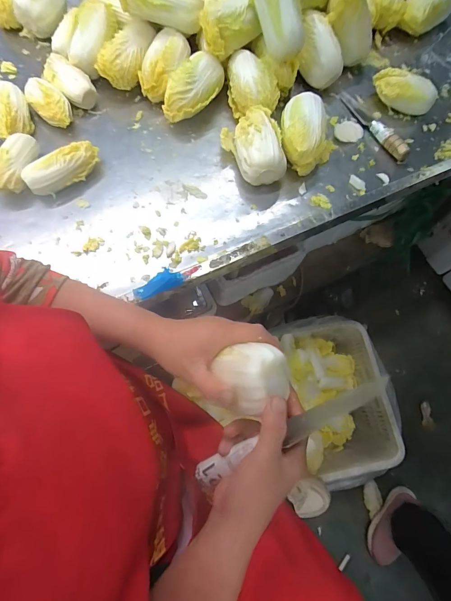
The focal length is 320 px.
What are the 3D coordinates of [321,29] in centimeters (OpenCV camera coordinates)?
(17.6, -49.5, 57.7)

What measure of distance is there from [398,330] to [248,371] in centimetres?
128.5

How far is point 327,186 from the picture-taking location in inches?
22.02

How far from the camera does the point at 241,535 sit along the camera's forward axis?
245 mm

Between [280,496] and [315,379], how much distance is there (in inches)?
31.08

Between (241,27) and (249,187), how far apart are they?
273 millimetres

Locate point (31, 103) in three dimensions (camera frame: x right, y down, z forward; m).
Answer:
(-0.343, -0.349, 0.561)

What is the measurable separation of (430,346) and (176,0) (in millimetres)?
1423

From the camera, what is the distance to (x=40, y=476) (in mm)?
160

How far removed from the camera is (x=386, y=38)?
27.64 inches

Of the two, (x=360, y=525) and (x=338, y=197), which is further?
(x=360, y=525)

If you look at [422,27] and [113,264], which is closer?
[113,264]

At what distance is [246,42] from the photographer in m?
0.575

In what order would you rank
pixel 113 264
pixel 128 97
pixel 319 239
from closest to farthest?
pixel 113 264 < pixel 128 97 < pixel 319 239

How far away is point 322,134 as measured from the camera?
531 millimetres

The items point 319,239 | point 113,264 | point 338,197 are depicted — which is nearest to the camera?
point 113,264

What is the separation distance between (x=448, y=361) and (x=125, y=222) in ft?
4.595

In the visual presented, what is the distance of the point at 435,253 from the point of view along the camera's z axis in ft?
3.939

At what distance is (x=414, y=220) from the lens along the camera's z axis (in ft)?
3.491

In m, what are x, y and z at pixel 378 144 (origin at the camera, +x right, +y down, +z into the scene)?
(0.290, -0.296, 0.599)

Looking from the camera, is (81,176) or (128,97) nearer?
(81,176)

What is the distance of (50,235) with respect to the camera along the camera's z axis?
20.07 inches

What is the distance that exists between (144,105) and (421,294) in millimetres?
1251
